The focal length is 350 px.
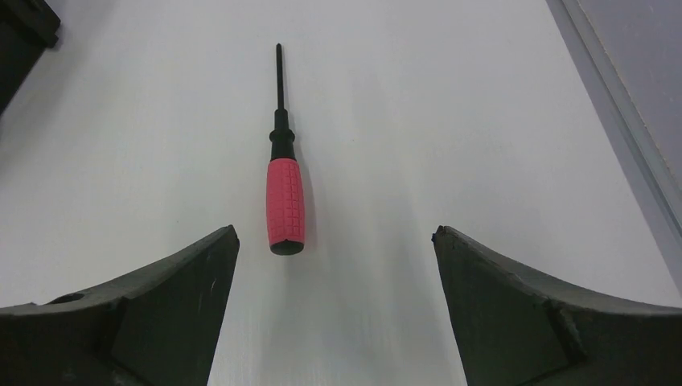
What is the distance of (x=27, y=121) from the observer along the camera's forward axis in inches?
9.16

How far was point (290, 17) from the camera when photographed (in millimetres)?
278

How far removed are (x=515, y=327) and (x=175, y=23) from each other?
0.998 feet

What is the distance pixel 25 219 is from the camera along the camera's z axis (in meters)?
0.207

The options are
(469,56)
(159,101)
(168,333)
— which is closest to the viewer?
(168,333)

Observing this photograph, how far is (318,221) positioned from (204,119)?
0.108m

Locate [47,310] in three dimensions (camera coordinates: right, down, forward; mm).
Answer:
(-53, 21, 62)

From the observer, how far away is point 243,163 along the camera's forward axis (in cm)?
22.7

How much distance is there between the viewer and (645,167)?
0.245 m

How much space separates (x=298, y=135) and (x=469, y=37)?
0.162 m

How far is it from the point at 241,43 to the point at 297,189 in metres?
0.139

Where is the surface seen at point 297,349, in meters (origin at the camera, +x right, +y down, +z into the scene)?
(-0.023, 0.084, 0.187)

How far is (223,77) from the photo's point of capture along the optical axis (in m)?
0.253

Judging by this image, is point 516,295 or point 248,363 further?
point 248,363

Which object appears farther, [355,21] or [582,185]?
[355,21]

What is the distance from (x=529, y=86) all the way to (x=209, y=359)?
27.1 cm

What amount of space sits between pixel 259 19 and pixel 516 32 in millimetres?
208

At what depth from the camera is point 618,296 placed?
198 millimetres

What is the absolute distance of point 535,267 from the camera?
8.11 inches

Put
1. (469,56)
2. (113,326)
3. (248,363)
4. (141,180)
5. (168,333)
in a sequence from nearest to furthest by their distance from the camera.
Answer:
1. (113,326)
2. (168,333)
3. (248,363)
4. (141,180)
5. (469,56)

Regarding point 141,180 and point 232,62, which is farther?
point 232,62

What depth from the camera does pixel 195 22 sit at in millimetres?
273

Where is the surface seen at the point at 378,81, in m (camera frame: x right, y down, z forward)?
(0.029, -0.083, 0.256)
